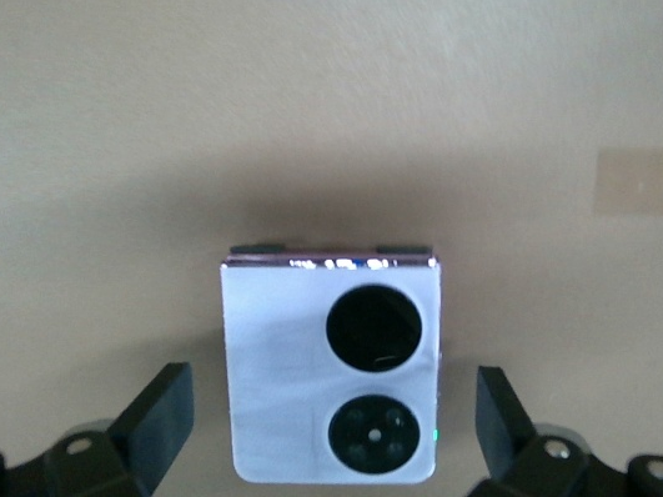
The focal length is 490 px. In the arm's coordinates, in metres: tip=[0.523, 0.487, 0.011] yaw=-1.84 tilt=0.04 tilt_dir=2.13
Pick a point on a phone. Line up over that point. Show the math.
Phone: at (280, 372)
Spot straight below the gripper: (338, 375)
Error right in the picture ≈ -0.015 m
Error up in the picture ≈ 0.012 m
Picture right, in the arm's axes = (cos(yaw), sin(yaw)) = (cos(-1.84), sin(-1.84)) = (-0.266, -0.964)
Picture up, in the arm's axes = (-sin(yaw), cos(yaw)) = (0.964, -0.266)
Move = error right * picture right + error up * picture up = -0.015 * (-0.266, -0.964) + 0.012 * (0.964, -0.266) = (0.016, 0.011) m
New position = tip + move = (0.523, 0.487) + (0.016, 0.011) = (0.539, 0.498) m
Length of the move = sqrt(0.016^2 + 0.011^2) = 0.019 m
Lined up already (within 0.02 m)? 0.019 < 0.02, so yes
